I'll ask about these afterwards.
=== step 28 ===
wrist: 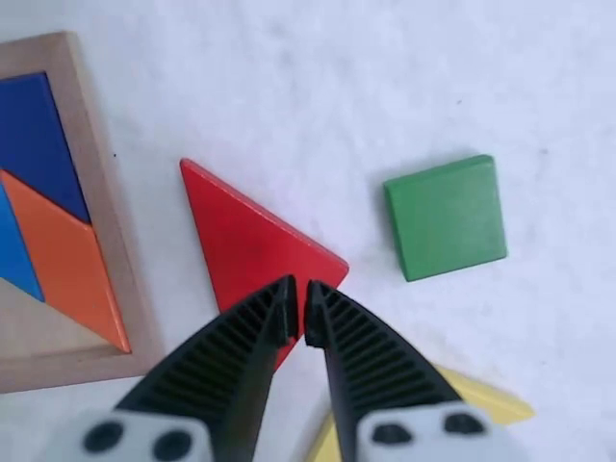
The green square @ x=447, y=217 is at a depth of 0.144 meters.
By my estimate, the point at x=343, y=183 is 0.152 meters from the camera.
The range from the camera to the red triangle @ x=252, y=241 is 0.149 meters.
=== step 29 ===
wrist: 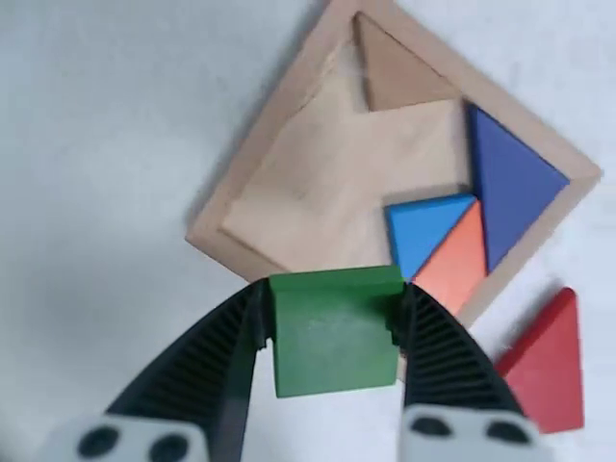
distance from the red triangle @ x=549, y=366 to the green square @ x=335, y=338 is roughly 0.118 meters
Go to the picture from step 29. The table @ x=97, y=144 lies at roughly 0.175 meters from the camera.
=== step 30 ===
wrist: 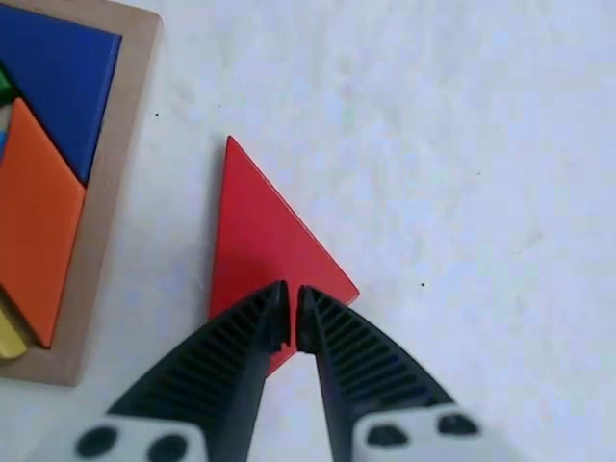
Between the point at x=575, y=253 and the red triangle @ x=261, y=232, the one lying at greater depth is the point at x=575, y=253.
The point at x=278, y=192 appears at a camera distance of 0.147 meters.
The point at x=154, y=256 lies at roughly 0.144 meters from the camera.
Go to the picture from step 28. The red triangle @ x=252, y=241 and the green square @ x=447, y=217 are 0.066 meters apart.
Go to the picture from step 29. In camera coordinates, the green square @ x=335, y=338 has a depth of 0.128 meters.
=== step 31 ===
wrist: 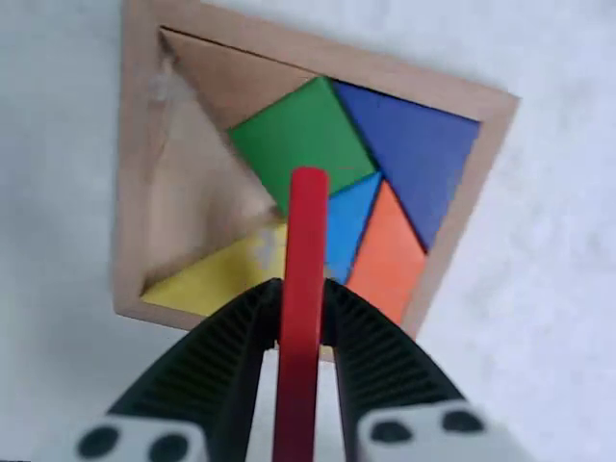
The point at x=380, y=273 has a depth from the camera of 0.161 meters.
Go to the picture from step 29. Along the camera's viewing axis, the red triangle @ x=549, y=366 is 0.191 meters out.
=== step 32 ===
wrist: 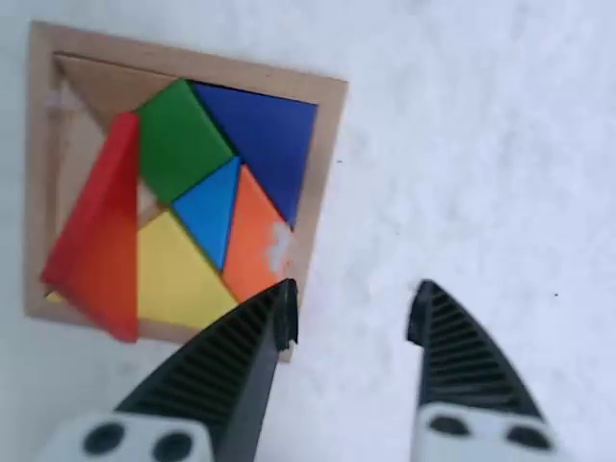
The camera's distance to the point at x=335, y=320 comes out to 0.193 meters.
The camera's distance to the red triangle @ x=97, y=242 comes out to 0.147 meters.
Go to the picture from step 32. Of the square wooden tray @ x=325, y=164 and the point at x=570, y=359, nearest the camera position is the square wooden tray @ x=325, y=164.
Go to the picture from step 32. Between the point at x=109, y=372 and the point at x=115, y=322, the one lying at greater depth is the point at x=109, y=372.
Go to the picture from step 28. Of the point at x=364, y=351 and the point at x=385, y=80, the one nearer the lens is the point at x=364, y=351.
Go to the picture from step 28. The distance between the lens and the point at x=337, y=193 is 0.153 meters.
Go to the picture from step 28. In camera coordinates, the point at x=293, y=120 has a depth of 0.147 meters.
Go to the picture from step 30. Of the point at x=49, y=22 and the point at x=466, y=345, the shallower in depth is the point at x=49, y=22.
